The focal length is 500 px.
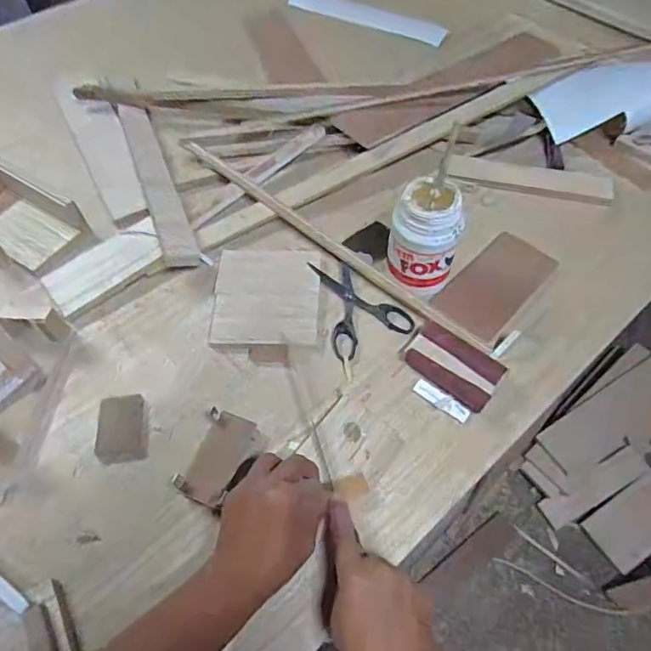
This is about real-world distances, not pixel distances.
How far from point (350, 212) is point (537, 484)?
92.7 cm

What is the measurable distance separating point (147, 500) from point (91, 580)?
7.8cm

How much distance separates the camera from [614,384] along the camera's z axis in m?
1.295

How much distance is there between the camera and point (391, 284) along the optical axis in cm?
61.0

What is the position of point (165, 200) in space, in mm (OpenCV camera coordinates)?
(-215, -167, 666)

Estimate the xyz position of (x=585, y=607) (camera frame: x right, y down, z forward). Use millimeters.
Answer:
(590, 640, 1129)

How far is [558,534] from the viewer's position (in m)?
1.200

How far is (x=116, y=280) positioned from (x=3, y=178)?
253 mm

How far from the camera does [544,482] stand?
1.233 meters

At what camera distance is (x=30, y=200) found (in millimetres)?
691

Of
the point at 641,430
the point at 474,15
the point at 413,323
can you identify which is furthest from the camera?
the point at 641,430

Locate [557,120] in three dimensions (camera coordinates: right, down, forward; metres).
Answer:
(0.343, -0.303, 0.734)

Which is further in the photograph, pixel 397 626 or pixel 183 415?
pixel 183 415

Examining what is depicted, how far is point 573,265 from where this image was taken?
2.010ft

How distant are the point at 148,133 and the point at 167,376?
0.417 meters

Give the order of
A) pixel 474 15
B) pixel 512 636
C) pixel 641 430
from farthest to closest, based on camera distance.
pixel 641 430 → pixel 512 636 → pixel 474 15

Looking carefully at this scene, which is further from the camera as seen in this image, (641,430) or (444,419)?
(641,430)

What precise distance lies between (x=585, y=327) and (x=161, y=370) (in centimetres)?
48.2

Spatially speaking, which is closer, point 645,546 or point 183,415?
point 183,415

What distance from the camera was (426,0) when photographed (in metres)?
0.955

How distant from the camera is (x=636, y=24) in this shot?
89.3 centimetres

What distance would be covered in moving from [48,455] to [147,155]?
0.442m

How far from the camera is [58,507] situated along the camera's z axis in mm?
477
